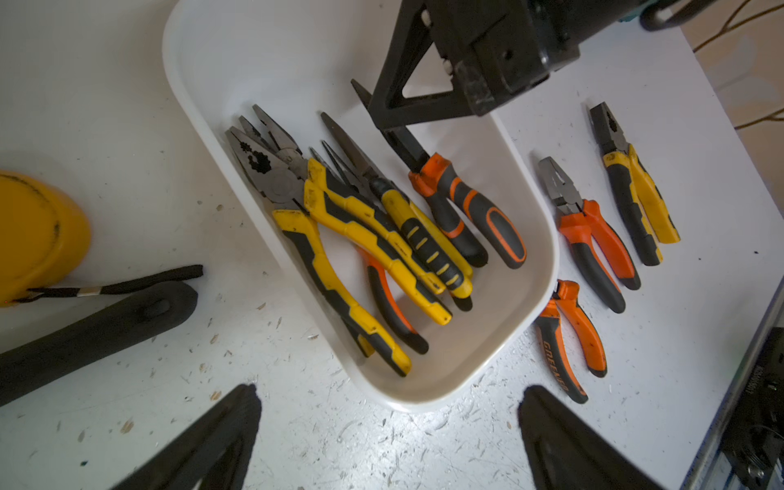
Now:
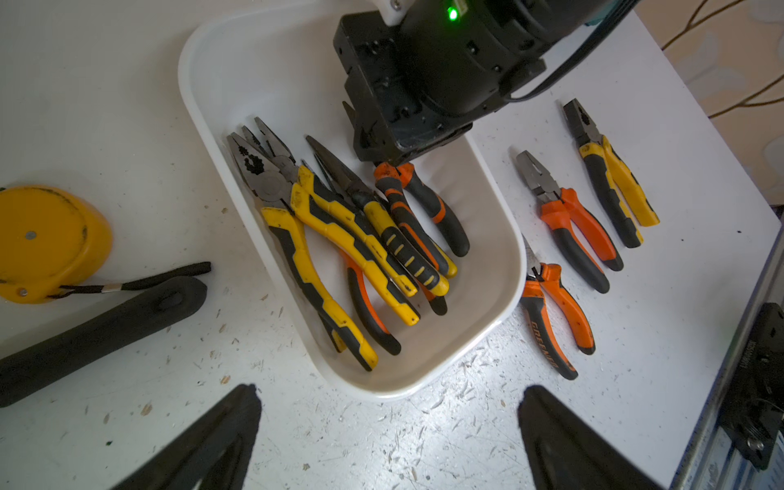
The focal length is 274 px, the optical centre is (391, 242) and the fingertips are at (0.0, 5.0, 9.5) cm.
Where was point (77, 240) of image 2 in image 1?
[48, 238]
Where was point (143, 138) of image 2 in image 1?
[127, 120]
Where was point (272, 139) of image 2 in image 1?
[274, 130]
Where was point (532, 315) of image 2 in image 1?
[545, 334]
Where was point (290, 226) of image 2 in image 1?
[307, 229]
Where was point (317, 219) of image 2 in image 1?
[335, 218]
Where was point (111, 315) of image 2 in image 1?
[89, 323]
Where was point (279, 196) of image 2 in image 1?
[290, 196]
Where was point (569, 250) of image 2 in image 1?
[587, 266]
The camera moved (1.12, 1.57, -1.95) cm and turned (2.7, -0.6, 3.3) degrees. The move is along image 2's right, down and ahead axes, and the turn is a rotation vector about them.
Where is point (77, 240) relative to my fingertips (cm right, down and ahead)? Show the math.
In image 1: (48, 238)
Lens distortion: small
Without the rotation = (48, 238) rotated by (-2.7, 0.6, -3.3) degrees = (55, 270)
Parallax in y = 270 − 240 = 30 px
Pixels from centre = 270 − 242 = 28 px
Depth = (focal length × move down − pixels from centre × move ahead) / parallax = (274 × 1.57 − 28 × (-1.95)) / 30 = (430.18 − (-54.6)) / 30 = 484.78 / 30 = 16.2 cm
Right of the camera = (x − centre x) × depth / focal length = (77 − 391) × 16.2 / 274 = -18.6 cm
Down from the camera = (y − centre y) × depth / focal length = (240 − 242) × 16.2 / 274 = -0.1 cm
Offset = (right, down, depth) − fingertips = (-18.6, -0.1, 16.2) − (0.0, 5.0, 9.5) = (-18.6, -5.1, 6.7) cm
Would closing now pinch that exact spot? no
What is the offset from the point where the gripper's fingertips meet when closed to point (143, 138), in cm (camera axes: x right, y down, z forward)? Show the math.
In image 1: (127, 120)
Lens distortion: small
Without the rotation = (127, 120) rotated by (-2.7, 0.6, -3.3) degrees = (131, 151)
Parallax in y = 151 − 138 = 13 px
Pixels from centre = 151 − 242 = -91 px
Depth = (focal length × move down − pixels from centre × move ahead) / parallax = (274 × 1.57 − (-91) × (-1.95)) / 13 = (430.18 − 177.45) / 13 = 252.73 / 13 = 19.4 cm
Right of the camera ≈ -17.6 cm
Down from the camera ≈ -6.9 cm
Offset = (right, down, depth) − fingertips = (-17.6, -6.9, 19.4) − (0.0, 5.0, 9.5) = (-17.6, -11.9, 9.9) cm
Would closing now pinch that exact spot? no
